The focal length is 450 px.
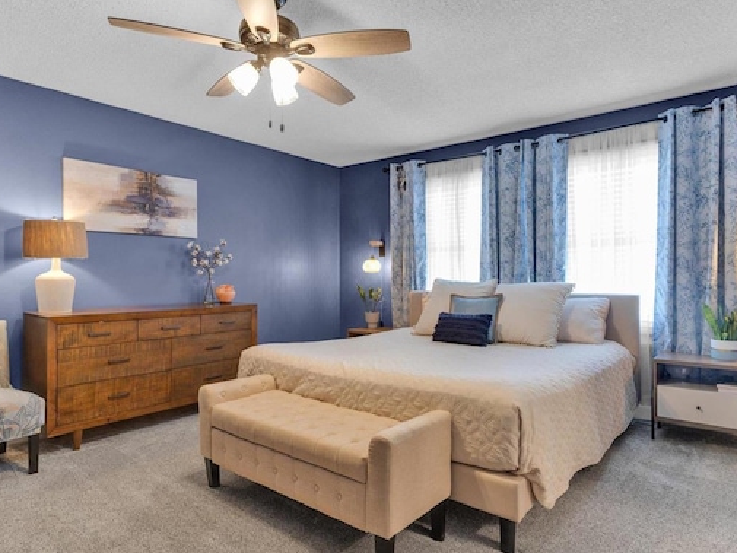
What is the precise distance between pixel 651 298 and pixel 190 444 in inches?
149

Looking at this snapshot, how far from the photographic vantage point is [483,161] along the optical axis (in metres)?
4.52

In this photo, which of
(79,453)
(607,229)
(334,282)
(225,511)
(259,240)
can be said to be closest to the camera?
(225,511)

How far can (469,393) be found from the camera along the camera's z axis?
1983mm

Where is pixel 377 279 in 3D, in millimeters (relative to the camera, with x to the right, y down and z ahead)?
(115, 35, 5636)

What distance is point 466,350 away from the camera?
2.97 m

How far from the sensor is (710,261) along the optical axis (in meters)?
3.31

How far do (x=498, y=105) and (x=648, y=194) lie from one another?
4.78 feet

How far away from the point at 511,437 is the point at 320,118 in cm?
329

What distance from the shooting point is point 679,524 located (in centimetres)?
209

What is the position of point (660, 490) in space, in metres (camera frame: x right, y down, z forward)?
(1.59, 1.17, 2.42)

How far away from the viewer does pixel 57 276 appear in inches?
128

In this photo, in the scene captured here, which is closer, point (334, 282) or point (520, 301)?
point (520, 301)

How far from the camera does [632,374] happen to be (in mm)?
3238

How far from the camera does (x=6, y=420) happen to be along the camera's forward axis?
262cm

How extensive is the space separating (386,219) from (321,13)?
3216 mm

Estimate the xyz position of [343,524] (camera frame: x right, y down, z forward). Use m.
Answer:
(-0.12, 1.18, 2.14)

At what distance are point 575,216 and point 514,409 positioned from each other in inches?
110

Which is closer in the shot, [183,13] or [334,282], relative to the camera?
[183,13]

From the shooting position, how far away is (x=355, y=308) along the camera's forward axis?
230 inches

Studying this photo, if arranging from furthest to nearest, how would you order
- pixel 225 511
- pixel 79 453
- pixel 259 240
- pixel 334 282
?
1. pixel 334 282
2. pixel 259 240
3. pixel 79 453
4. pixel 225 511

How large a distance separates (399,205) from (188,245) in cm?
234

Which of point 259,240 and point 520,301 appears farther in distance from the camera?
point 259,240
